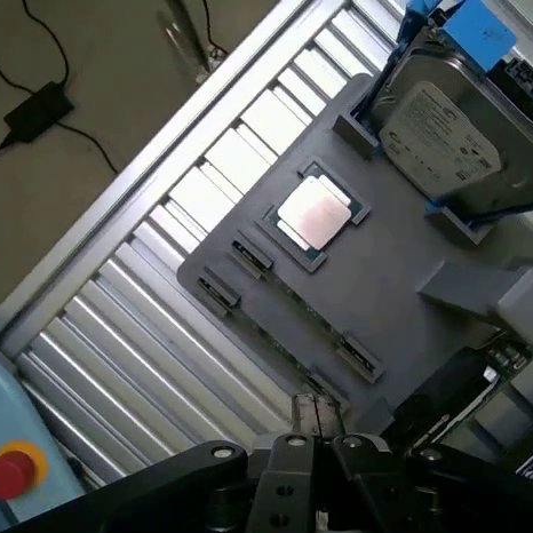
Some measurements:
open gripper how much for the processor chip at (315,211)? Approximately 0.043 metres
Can you estimate how far the red stop button at (9,475) is from the processor chip at (315,211)? Approximately 0.273 metres
